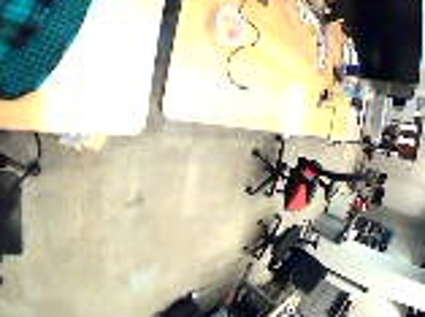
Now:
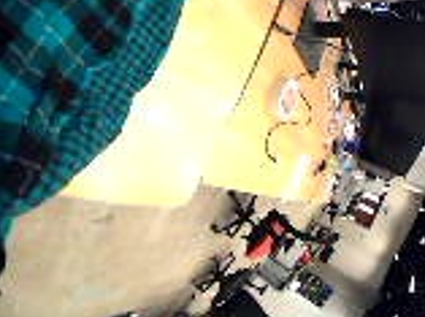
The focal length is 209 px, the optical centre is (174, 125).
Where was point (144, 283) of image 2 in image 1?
[195, 259]
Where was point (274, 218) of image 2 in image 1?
[304, 165]
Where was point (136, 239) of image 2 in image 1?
[173, 216]
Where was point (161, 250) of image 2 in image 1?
[201, 223]
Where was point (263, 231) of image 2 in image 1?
[296, 181]
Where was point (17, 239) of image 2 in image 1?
[61, 239]
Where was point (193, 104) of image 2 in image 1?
[110, 45]
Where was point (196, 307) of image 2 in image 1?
[257, 276]
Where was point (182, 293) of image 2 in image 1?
[238, 264]
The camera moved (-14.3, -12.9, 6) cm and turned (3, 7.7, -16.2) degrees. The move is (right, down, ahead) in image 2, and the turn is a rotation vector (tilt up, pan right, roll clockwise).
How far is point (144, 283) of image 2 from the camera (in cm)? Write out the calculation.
Same point in image 1: (195, 259)
Lens distortion: too large to triangulate
Depth by eye: about 170.3 cm
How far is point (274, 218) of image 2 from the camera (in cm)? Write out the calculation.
Same point in image 1: (304, 165)
Lens distortion: too large to triangulate
Depth by eye: about 170.4 cm
